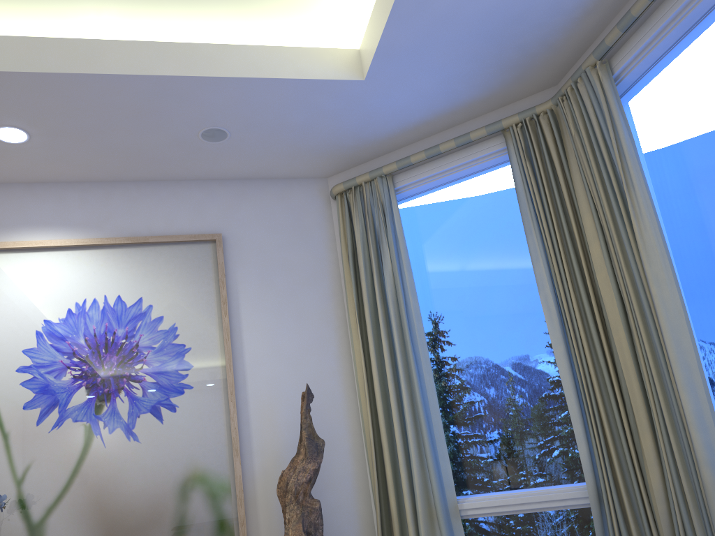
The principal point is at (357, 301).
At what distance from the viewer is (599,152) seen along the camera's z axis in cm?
239

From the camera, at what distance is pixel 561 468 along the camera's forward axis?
2.53 meters

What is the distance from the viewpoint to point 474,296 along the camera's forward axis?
284 centimetres

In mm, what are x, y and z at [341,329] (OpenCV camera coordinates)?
(-78, 138, 3057)

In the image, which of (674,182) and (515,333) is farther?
(515,333)

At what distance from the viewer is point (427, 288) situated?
9.73ft

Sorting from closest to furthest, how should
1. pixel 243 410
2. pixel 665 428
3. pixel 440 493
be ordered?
pixel 665 428, pixel 440 493, pixel 243 410

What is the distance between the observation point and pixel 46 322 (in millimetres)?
2745

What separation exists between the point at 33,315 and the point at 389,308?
1.59 metres

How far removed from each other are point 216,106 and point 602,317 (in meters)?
1.79

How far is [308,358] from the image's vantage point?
9.76ft

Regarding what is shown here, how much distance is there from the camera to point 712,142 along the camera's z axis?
2042mm

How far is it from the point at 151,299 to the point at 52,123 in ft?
2.79

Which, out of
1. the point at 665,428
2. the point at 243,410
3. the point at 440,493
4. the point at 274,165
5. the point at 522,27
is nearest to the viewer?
the point at 665,428

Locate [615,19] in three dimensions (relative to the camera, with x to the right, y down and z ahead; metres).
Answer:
(0.98, -1.07, 2.34)

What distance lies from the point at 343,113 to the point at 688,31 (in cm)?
134

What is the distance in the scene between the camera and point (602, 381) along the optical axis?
2.42 metres

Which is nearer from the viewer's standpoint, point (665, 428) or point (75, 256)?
point (665, 428)

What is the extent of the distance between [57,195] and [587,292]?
2.44 metres

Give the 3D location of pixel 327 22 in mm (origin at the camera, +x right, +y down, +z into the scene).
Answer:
(-126, -1156, 2565)

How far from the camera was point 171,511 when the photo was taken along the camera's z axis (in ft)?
8.65

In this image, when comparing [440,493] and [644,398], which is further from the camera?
[440,493]

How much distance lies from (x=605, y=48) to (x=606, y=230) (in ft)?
2.21
